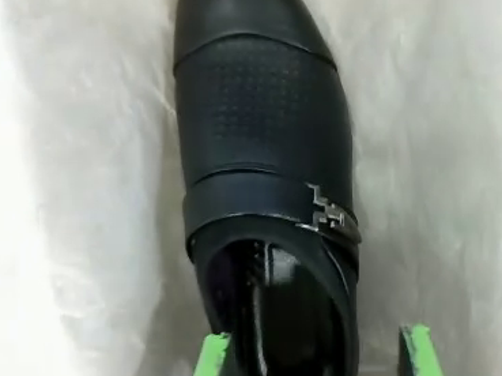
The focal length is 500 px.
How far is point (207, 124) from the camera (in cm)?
21.8
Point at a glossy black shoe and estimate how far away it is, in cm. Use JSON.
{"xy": [261, 108], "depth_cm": 21.4}
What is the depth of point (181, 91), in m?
0.23
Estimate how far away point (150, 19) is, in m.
0.28
